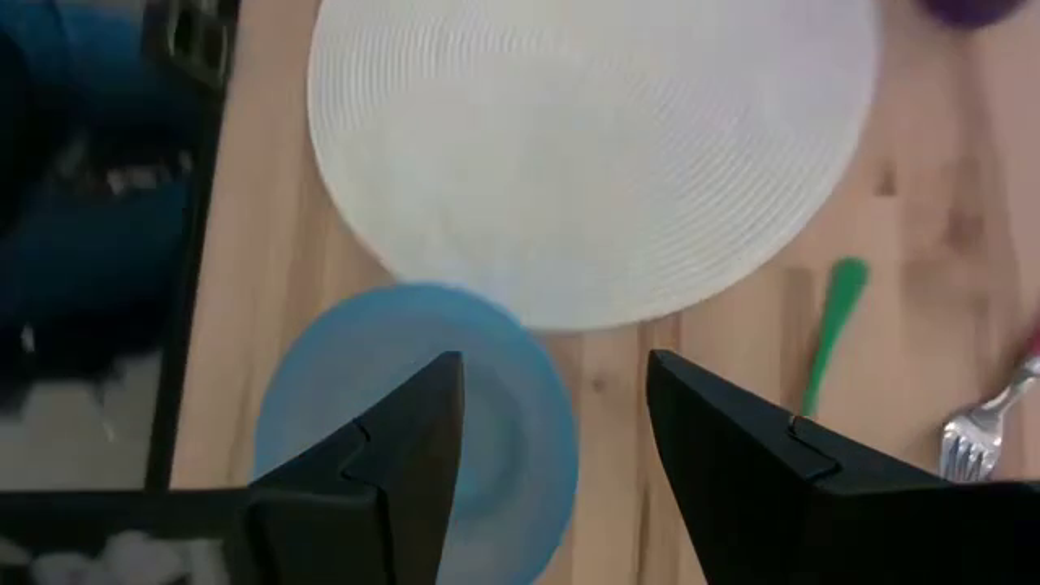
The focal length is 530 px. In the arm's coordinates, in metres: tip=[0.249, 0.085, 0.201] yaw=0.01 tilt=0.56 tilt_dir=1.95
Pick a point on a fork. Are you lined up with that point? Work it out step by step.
Fork: pixel (972, 431)
Where the gripper would land: (617, 377)
Offset right in the image ≈ 0.184 m
Offset up in the image ≈ -0.029 m
Image right, in the arm's axes = (cos(yaw), sin(yaw)) = (cos(0.01), sin(0.01)) = (1.000, 0.010)
Image up, in the arm's axes = (-sin(yaw), cos(yaw)) = (-0.010, 1.000)
Move = offset right × image right + offset up × image up = 0.184 × (1.000, 0.010) + (-0.029) × (-0.010, 1.000) = (0.184, -0.027) m
Target = tip + move = (0.249, 0.085) + (0.184, -0.027) = (0.433, 0.058) m
Distance to move = √(0.184² + (-0.027)²) = 0.186 m
Lined up (within 0.02 m)? 0.186 ≥ 0.02, so no
